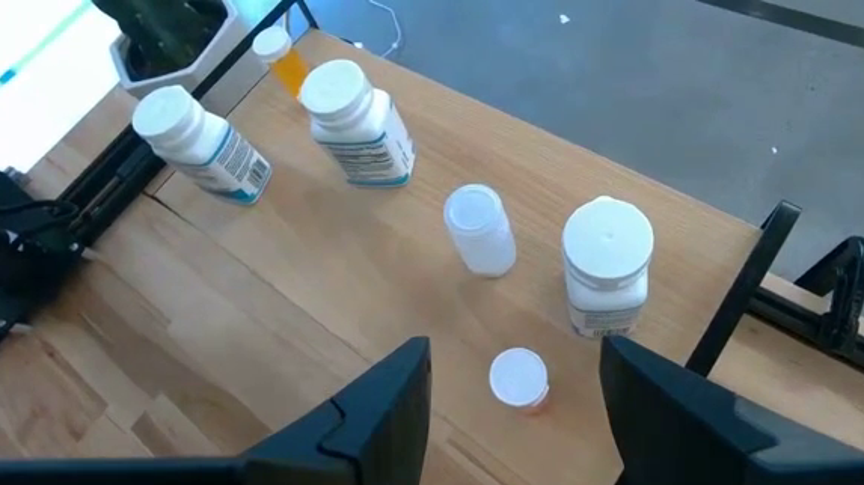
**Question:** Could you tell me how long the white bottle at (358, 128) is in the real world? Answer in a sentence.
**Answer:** That's around 9 centimeters.

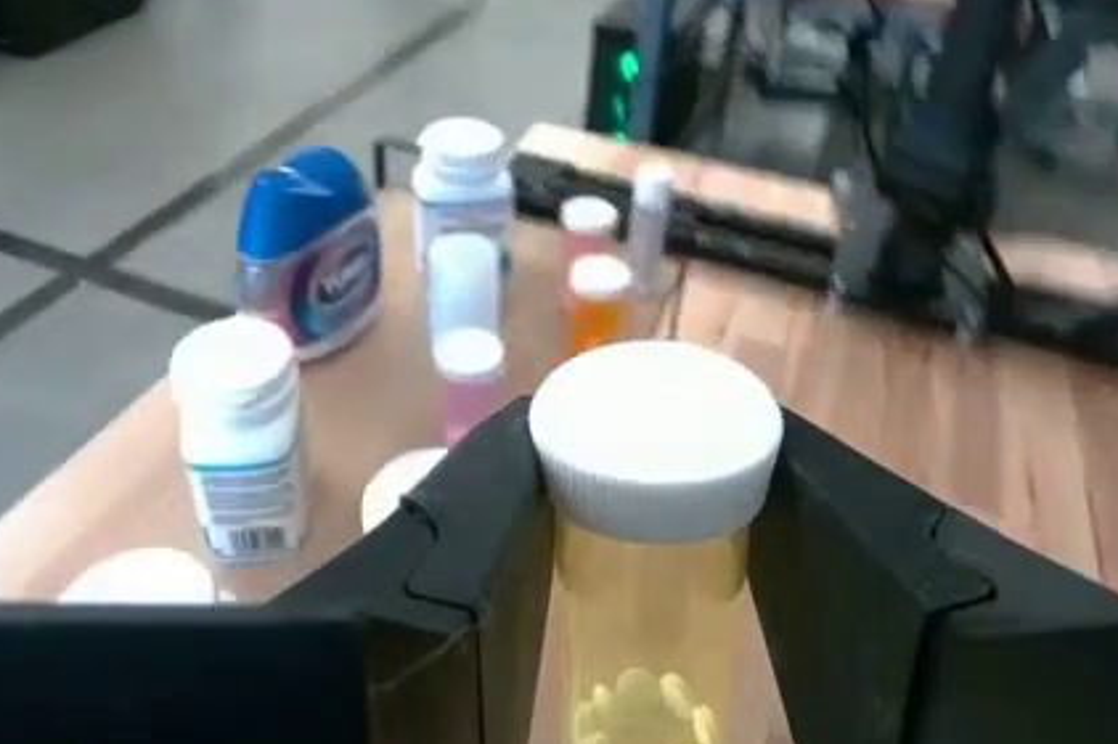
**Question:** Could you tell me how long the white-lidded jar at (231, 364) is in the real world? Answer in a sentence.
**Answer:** That's around 9 centimeters.

